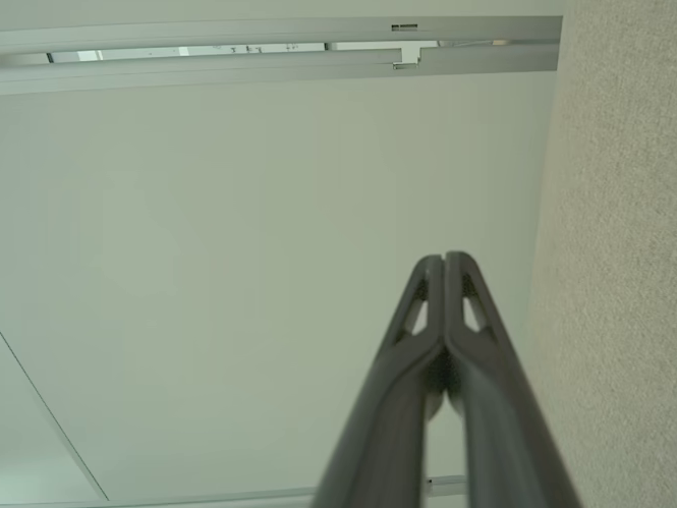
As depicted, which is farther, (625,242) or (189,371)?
(189,371)

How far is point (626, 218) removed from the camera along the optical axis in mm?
247

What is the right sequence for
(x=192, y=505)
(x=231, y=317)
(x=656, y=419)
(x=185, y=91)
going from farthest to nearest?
(x=192, y=505) → (x=231, y=317) → (x=185, y=91) → (x=656, y=419)

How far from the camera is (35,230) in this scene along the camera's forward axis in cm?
80.8

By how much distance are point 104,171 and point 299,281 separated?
31.5 centimetres

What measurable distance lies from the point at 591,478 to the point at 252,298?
617mm

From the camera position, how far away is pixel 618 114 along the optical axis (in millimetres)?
250

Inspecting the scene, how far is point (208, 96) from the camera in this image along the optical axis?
0.683 metres

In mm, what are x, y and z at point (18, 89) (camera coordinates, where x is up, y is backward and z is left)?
(211, -695, 402)

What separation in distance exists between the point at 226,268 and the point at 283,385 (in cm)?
26.2

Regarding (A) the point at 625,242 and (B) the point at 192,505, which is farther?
(B) the point at 192,505

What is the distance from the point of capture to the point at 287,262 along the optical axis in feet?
2.676

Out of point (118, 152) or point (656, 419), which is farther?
point (118, 152)

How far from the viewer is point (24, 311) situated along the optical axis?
0.892 metres

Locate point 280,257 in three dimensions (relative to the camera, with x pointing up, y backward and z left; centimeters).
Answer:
(-0.4, -81.2, 8.7)

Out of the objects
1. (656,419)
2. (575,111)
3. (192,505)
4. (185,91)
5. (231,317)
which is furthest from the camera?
(192,505)

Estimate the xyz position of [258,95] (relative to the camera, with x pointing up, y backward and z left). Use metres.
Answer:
(0.209, -0.680, 0.104)

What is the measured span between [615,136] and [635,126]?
0.075 feet

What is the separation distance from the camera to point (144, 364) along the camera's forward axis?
944mm

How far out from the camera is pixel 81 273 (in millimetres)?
846

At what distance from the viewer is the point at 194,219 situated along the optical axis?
0.782 meters

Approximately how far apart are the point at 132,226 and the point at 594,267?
0.674m

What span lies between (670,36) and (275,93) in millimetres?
546
